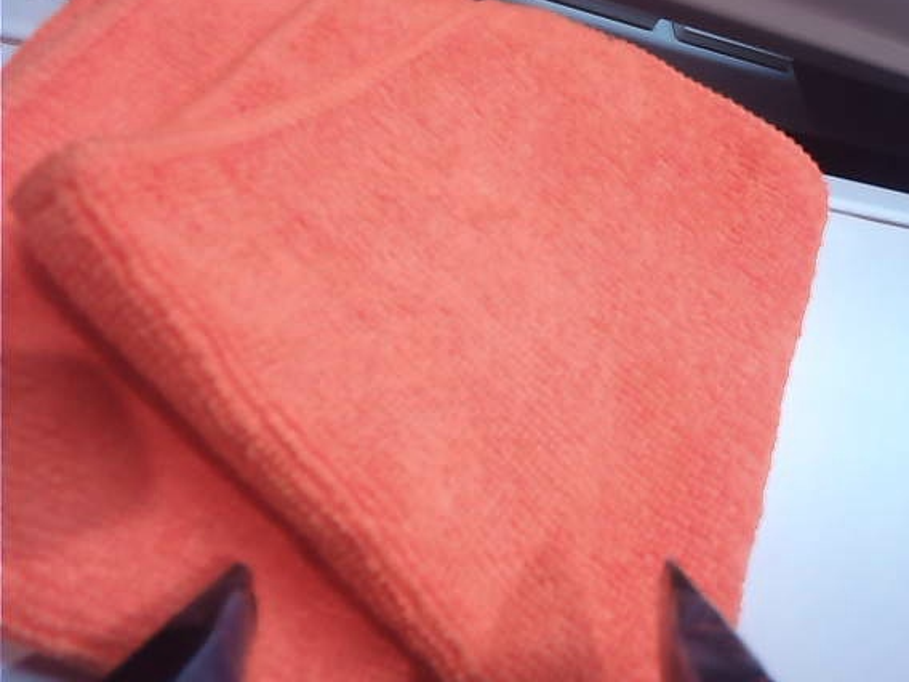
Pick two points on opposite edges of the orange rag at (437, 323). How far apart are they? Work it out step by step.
Real size ≈ 14.4 cm
Edge pixels: (78, 309), (796, 337)
Size in pixels = sqrt((796 - 78)^2 + (337 - 309)^2) = 719 px
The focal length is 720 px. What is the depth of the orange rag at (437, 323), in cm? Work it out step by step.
Depth = focal length * real size / size in pixels = 720 * 14.4 / 719 = 14.4 cm
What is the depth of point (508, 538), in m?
0.125
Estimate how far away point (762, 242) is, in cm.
17.7
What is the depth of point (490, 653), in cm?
11.4
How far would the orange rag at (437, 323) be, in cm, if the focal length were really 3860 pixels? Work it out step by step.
Depth = focal length * real size / size in pixels = 3860 * 14.4 / 719 = 77.3 cm
